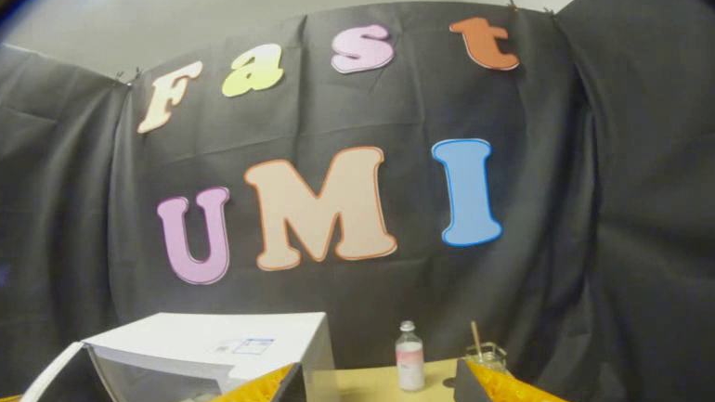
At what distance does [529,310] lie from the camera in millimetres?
652

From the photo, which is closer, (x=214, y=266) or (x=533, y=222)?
(x=533, y=222)

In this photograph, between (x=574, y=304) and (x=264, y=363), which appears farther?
(x=574, y=304)

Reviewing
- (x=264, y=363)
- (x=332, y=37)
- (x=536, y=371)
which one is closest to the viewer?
(x=264, y=363)

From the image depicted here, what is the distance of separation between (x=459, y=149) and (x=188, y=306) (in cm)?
94.0

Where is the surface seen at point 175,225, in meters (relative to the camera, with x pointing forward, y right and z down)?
(0.808, -0.576, 0.063)

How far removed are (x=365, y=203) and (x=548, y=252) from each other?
51.1cm

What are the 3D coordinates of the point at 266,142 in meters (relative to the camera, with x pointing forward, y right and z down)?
(0.788, -0.253, -0.190)

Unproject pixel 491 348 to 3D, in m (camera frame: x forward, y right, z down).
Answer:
(0.554, 0.310, 0.378)

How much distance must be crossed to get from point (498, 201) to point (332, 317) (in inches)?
21.28

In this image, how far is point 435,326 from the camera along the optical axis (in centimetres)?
67.3

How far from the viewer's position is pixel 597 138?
0.639 m

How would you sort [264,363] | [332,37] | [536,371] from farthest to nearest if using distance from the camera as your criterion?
[332,37] > [536,371] > [264,363]

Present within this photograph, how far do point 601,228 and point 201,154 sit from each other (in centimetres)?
120.6

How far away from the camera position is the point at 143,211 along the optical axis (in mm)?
839

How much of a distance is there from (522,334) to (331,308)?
536mm

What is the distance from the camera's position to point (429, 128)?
0.737 meters

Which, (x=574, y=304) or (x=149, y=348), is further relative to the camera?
(x=574, y=304)

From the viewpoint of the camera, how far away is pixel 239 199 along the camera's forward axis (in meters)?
0.774

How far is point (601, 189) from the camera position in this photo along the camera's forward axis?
629mm

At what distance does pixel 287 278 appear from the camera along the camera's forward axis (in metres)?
0.724

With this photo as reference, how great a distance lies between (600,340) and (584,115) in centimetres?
78.1

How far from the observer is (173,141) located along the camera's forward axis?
2.821ft
